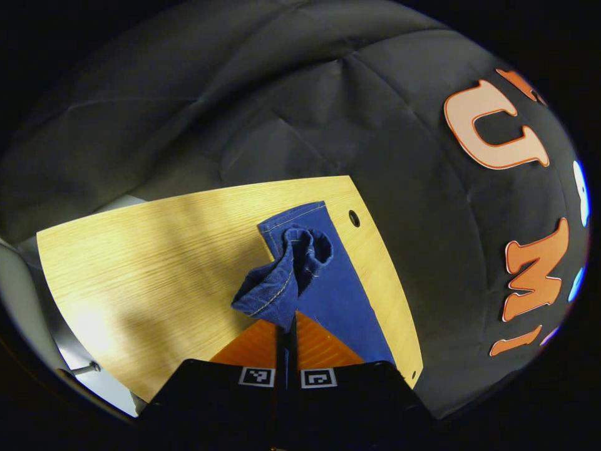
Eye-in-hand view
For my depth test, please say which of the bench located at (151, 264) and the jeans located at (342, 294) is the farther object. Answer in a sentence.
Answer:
The more distant is the jeans.
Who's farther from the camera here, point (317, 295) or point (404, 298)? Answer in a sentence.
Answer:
I think point (404, 298).
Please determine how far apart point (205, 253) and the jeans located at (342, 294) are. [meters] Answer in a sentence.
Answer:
I get 0.304 metres.
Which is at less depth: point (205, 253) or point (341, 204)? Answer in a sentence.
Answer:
Point (205, 253) is in front.
